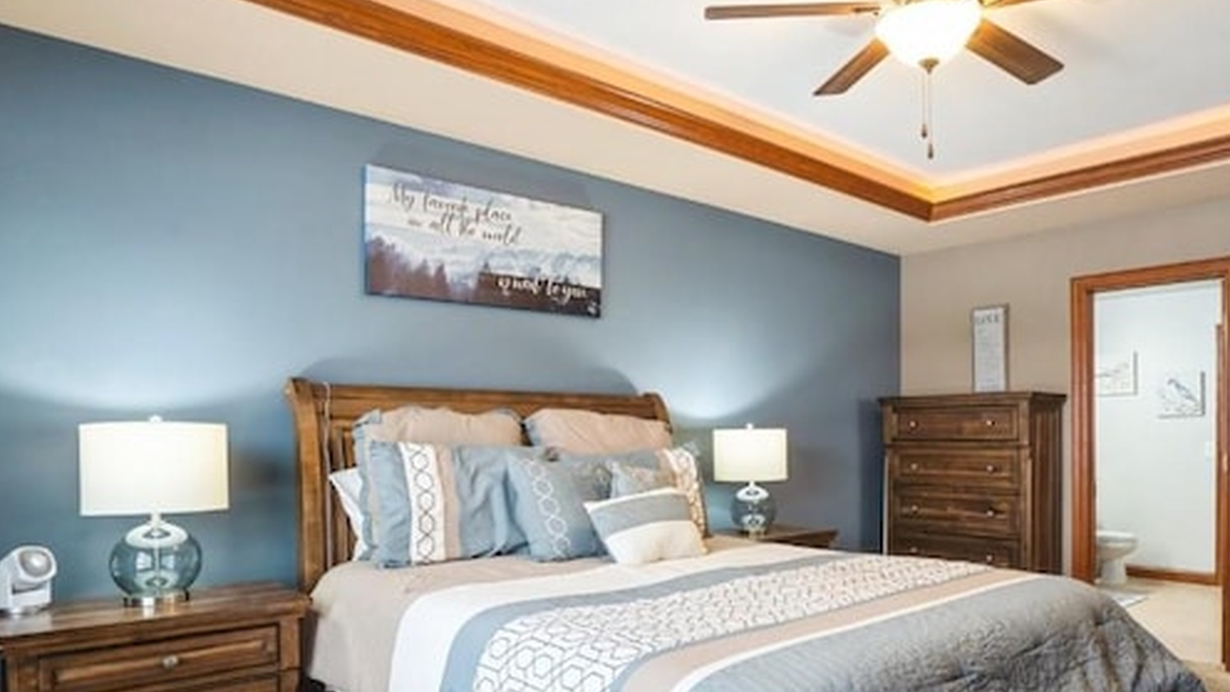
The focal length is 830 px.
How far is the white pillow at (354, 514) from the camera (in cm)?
275.4
